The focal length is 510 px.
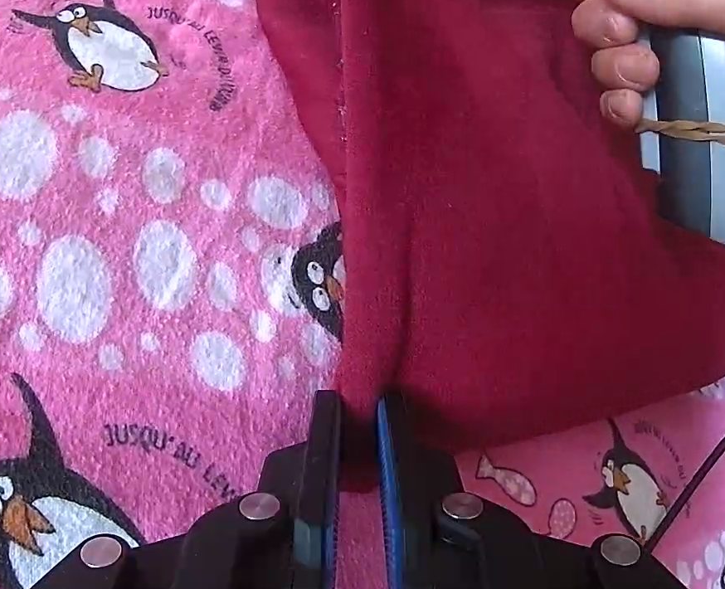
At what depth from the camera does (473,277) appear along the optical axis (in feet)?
0.454

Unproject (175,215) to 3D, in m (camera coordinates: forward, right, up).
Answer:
(0.124, -0.048, 0.020)

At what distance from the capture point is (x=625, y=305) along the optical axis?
16.1 centimetres

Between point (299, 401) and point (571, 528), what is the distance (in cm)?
10.7

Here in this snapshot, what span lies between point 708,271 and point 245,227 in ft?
0.603

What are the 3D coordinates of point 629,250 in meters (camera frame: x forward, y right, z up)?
(0.170, 0.098, 0.016)

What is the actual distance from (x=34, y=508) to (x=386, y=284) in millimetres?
97

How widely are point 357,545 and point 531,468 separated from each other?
0.069 metres

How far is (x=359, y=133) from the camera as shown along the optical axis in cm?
13.2

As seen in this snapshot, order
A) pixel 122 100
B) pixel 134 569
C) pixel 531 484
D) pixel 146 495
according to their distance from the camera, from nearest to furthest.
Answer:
pixel 134 569, pixel 146 495, pixel 122 100, pixel 531 484

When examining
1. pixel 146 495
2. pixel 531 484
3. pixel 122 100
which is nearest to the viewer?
pixel 146 495

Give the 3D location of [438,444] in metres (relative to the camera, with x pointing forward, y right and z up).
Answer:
(0.137, 0.021, -0.042)

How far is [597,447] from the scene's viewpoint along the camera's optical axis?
0.175 meters

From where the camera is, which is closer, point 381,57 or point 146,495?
point 146,495

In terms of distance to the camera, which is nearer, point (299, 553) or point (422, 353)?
point (299, 553)

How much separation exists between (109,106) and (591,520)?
205mm

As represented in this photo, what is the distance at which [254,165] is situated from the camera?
14.4cm

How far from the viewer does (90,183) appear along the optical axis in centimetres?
11.1

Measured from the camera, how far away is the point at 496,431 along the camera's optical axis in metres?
0.144

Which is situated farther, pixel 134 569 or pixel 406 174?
pixel 406 174

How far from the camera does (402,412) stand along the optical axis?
11.3 centimetres

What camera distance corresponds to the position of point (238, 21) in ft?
0.538

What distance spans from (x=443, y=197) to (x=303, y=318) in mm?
51
